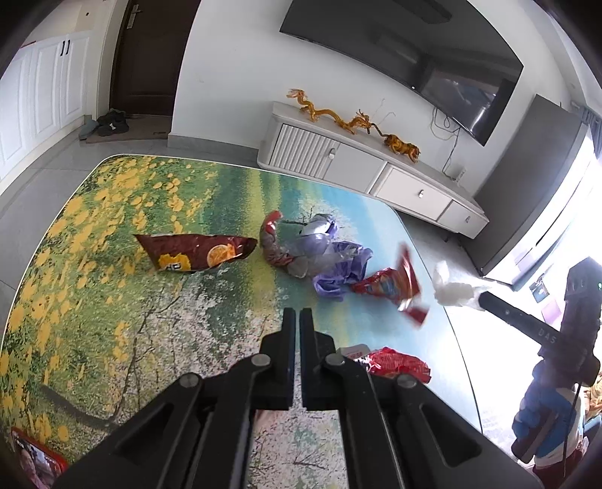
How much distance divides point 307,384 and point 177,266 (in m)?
0.155

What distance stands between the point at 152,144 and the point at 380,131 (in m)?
1.423

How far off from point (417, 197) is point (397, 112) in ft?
1.825

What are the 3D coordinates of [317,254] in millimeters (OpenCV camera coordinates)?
(21, 1, 245)

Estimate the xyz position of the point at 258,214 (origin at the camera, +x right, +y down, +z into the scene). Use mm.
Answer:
(-53, -52, 306)

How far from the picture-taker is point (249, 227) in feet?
0.936

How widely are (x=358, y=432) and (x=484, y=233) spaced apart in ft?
7.082

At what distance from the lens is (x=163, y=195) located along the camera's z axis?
0.271m

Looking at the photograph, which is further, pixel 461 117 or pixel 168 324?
pixel 461 117

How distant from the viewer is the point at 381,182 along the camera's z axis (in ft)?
3.948

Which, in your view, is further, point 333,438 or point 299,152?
point 299,152

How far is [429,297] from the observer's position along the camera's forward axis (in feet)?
1.028

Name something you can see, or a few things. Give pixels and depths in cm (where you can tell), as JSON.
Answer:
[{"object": "table", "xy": [432, 342], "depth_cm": 25.6}, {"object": "window", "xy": [557, 233]}]

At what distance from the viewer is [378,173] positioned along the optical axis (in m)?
1.153

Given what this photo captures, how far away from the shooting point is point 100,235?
7.70 inches

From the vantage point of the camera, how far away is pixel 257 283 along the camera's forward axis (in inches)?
9.23

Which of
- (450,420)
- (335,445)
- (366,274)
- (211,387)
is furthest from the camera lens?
(366,274)

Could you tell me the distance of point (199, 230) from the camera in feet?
0.832
